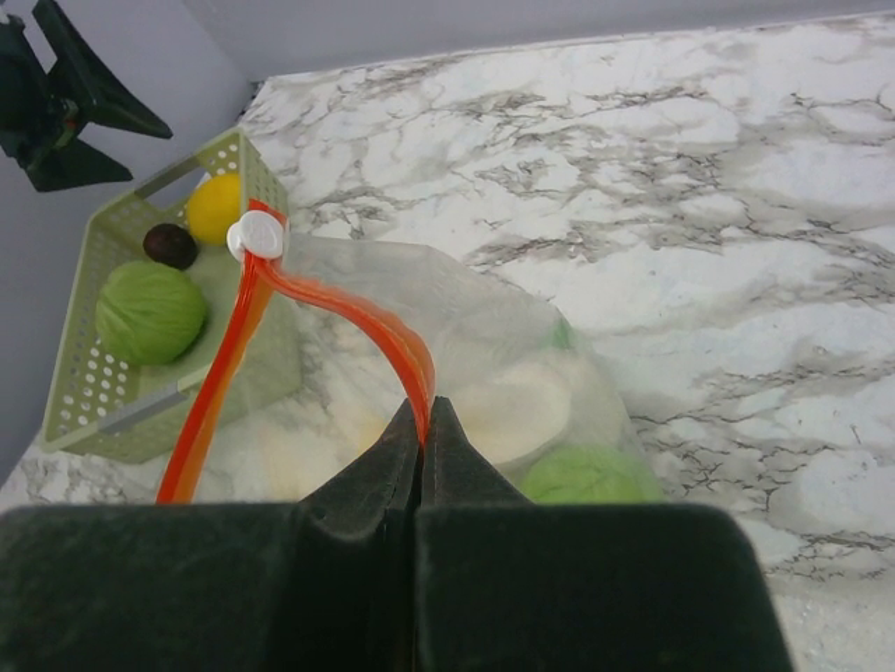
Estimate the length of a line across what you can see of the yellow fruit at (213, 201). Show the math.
Real size ~ 6.8 cm
Edges: (213, 178), (213, 244)
Size in pixels = 244 - 178 = 66 px
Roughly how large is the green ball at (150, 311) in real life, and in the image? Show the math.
Real size ~ 9.8 cm
Edges: (131, 363), (167, 266)
Size in pixels = sqrt((167 - 131)**2 + (363 - 266)**2) = 103 px
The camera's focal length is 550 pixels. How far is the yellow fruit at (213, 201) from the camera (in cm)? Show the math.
Depth = focal length * real size / size in pixels = 550 * 6.8 / 66 = 56.7 cm
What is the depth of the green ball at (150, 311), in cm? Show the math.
Depth = focal length * real size / size in pixels = 550 * 9.8 / 103 = 52.3 cm
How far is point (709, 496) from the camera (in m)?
0.311
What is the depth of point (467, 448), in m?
0.105
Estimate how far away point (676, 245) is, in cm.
39.3
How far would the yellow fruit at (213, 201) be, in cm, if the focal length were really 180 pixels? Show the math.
Depth = focal length * real size / size in pixels = 180 * 6.8 / 66 = 18.5 cm
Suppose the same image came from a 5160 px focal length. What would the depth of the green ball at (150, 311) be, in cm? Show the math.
Depth = focal length * real size / size in pixels = 5160 * 9.8 / 103 = 491.0 cm
